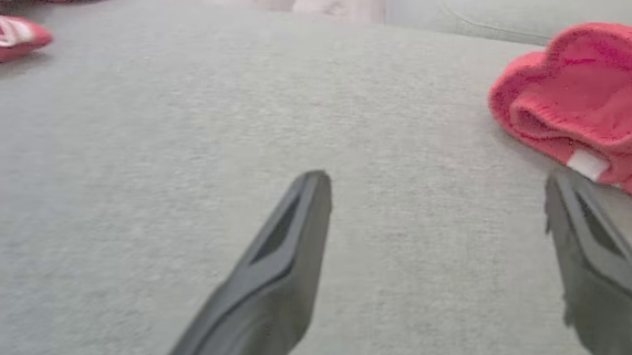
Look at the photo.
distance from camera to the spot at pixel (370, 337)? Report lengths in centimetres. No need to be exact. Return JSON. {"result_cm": 20}
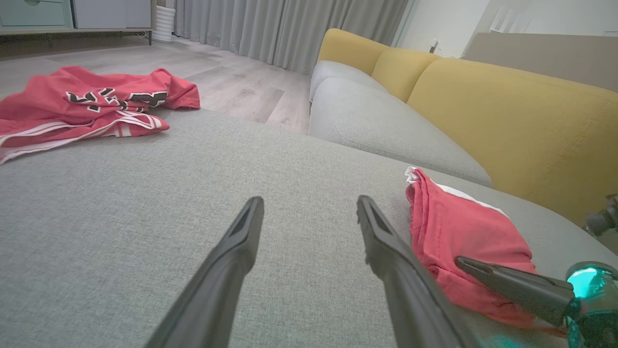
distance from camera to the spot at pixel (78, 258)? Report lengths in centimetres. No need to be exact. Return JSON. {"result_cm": 17}
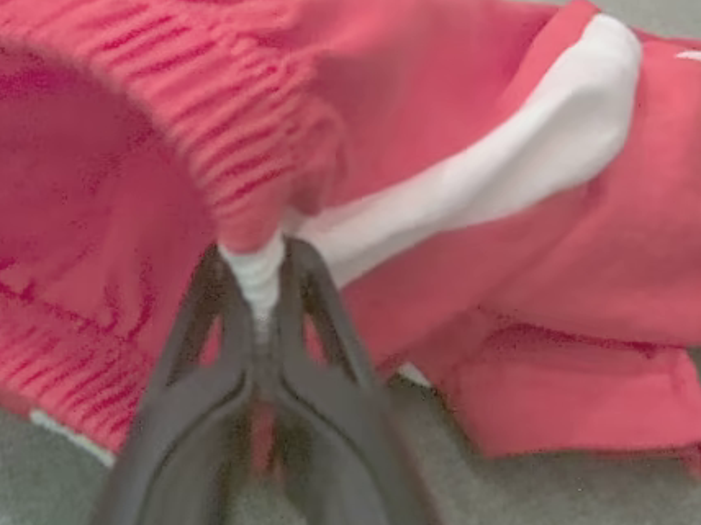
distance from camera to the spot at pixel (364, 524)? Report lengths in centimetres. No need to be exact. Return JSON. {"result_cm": 7}
